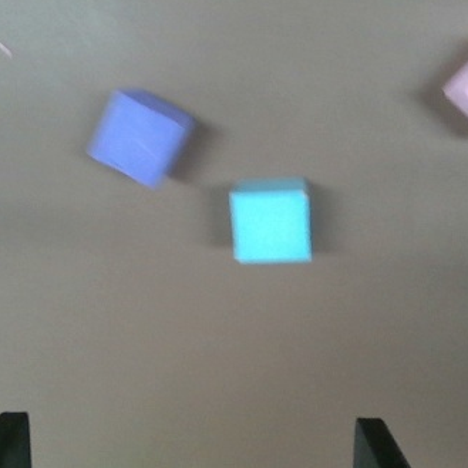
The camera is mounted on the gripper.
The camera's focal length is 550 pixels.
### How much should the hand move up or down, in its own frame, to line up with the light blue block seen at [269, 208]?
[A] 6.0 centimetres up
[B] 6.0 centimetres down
A

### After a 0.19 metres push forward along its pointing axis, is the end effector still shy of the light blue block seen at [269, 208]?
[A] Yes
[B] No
A

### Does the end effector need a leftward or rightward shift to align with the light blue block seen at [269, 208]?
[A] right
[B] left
A

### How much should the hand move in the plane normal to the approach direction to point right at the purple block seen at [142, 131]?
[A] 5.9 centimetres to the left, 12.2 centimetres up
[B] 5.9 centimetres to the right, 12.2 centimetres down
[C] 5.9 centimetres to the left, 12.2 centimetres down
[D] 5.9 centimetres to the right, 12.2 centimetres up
A

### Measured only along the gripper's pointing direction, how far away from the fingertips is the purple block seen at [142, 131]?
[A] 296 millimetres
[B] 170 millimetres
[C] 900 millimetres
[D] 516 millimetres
A

